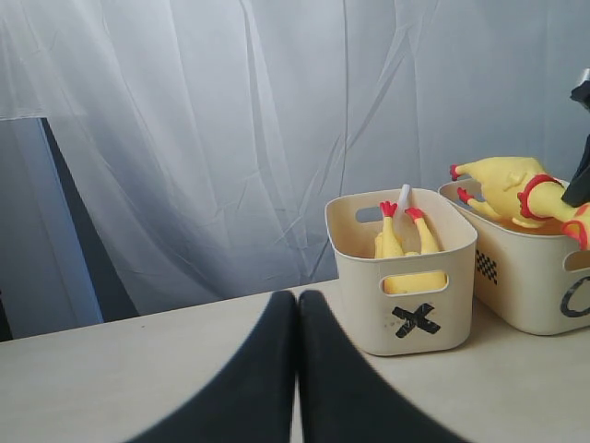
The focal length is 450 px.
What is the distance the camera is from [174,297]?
3.349 ft

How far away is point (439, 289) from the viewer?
537 mm

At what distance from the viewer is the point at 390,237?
0.671 m

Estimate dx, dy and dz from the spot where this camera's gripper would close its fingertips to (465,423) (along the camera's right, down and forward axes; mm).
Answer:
(174, 196, 350)

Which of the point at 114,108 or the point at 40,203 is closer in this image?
the point at 114,108

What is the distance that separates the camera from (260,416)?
0.064 metres

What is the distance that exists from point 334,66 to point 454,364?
51.9cm

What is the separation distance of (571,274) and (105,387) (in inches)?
23.61

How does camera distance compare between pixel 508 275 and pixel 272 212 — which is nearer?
pixel 508 275

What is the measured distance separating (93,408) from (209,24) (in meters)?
0.599

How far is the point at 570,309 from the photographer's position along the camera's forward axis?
0.577 meters

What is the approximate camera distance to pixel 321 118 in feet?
2.748

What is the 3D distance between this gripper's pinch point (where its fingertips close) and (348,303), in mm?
475

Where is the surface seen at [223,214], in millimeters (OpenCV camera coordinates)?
(-141, 28, 906)

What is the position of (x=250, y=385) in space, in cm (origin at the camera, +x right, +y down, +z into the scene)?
(-0.7, 3.0, 7.4)

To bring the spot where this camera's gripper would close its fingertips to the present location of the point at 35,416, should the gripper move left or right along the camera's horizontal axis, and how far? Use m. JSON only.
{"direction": "left", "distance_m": 0.314}

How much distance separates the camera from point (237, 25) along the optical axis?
774 mm

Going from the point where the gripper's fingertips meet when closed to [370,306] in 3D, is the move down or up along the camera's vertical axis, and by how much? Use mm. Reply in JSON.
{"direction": "down", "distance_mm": 96}

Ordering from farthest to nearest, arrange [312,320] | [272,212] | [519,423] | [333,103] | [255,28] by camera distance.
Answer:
[272,212]
[333,103]
[255,28]
[519,423]
[312,320]

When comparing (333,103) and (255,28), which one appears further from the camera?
(333,103)

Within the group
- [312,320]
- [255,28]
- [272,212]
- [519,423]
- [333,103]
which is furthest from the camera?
[272,212]

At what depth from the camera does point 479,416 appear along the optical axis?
475mm

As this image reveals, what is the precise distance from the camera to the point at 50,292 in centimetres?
97.8

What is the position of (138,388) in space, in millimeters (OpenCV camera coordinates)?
(-197, 238, 582)

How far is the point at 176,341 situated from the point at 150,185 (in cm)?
34.1

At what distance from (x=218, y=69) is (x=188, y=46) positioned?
0.204 feet

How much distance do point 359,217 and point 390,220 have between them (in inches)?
4.01
